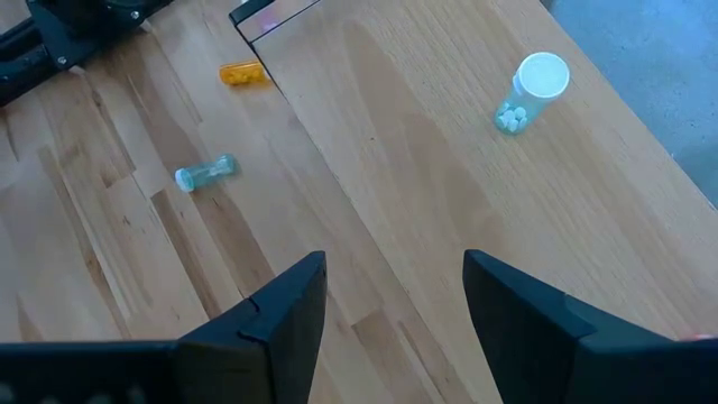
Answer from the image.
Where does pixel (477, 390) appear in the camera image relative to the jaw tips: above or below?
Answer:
Below.
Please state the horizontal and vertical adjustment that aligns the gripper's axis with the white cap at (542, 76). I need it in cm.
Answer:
Right: 8.3 cm, up: 5.1 cm.
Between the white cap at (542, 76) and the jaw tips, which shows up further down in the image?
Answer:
The jaw tips.
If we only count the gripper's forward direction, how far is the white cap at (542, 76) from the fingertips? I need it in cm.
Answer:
10.8 cm.
